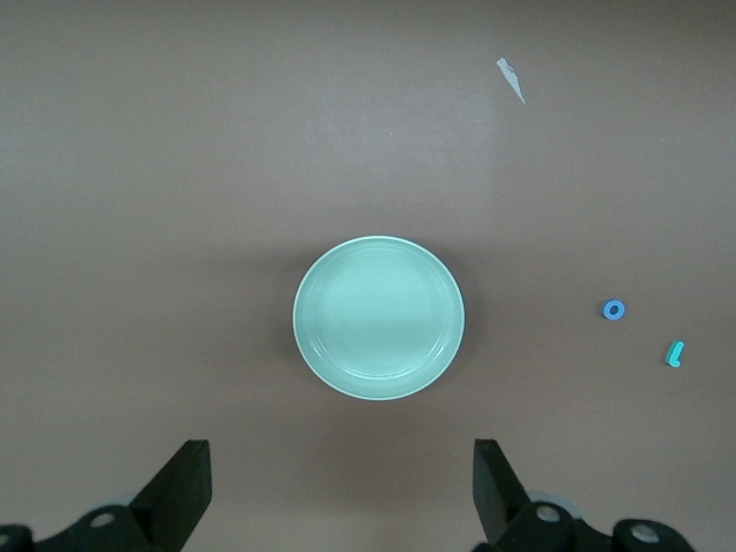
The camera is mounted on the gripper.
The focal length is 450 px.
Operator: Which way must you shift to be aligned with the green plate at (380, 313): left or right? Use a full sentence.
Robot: In the photo, the green plate is found to the right of the gripper.
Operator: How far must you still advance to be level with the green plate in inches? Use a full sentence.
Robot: The approach depth from the fingertips to the green plate is about 14.6 in.
